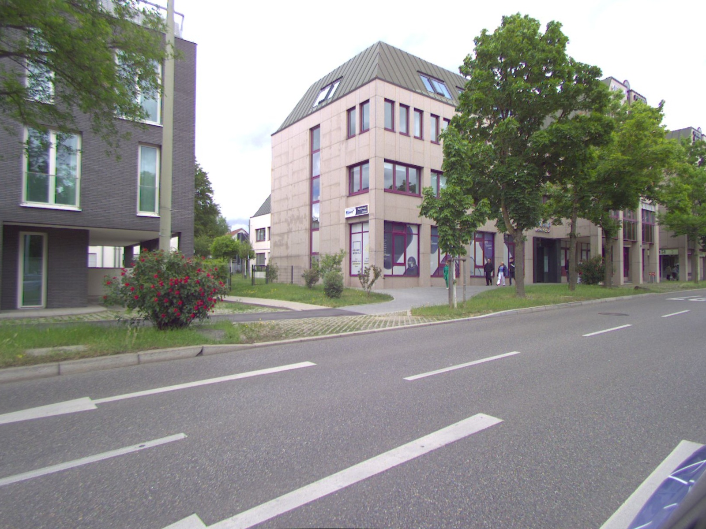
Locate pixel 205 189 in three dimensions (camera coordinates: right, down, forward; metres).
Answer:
(-19.74, -9.70, 57.61)

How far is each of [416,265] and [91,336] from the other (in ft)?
66.7

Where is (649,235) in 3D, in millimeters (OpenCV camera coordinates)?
(24972, -2399, 38293)

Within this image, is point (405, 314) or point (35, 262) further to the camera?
point (35, 262)

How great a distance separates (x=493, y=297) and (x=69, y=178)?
16449 millimetres

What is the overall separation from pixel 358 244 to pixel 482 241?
31.4ft

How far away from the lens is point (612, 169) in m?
21.4

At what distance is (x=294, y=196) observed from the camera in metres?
30.3

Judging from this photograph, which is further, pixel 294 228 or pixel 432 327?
pixel 294 228

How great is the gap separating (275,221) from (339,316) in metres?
20.2

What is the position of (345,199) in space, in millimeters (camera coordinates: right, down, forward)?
(-482, -3646, 25687)

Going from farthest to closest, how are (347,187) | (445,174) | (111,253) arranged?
(111,253) > (347,187) > (445,174)

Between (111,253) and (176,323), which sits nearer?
(176,323)

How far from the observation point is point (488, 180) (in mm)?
19782

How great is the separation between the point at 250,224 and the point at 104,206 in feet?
151

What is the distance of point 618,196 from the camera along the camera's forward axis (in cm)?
2592

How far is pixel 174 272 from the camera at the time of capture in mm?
8088

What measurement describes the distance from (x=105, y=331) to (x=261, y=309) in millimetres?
7775

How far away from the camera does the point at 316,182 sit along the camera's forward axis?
1182 inches

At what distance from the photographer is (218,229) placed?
71119 mm

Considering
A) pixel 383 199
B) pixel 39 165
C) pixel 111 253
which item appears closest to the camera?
pixel 39 165

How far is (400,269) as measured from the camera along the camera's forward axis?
82.3 feet

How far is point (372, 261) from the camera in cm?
2368
